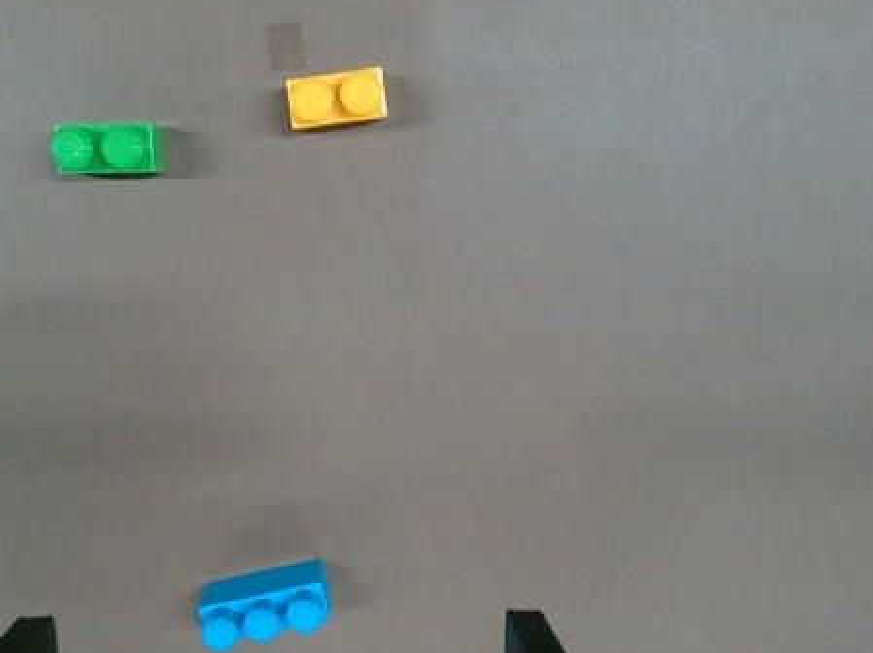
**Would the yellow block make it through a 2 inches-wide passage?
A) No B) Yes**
B) Yes

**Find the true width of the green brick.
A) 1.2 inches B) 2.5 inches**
A) 1.2 inches

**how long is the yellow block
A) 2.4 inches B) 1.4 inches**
A) 2.4 inches

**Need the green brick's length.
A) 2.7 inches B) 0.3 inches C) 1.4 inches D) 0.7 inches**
A) 2.7 inches

